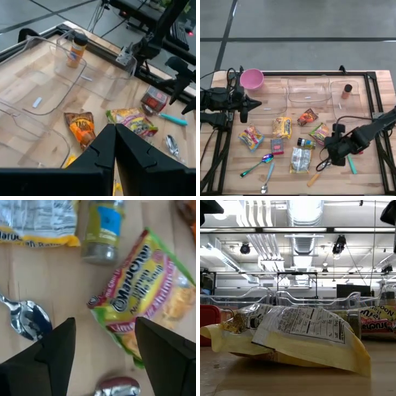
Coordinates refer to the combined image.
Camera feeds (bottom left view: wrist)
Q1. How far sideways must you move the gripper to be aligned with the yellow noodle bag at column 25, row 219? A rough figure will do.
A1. Just about 8 cm left.

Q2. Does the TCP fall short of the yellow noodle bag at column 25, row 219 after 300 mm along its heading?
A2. No

